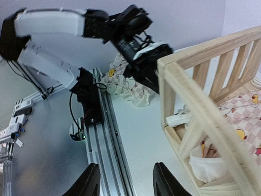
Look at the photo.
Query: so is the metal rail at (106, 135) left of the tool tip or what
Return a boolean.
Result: true
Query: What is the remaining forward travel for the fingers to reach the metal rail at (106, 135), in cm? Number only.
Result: 29.3
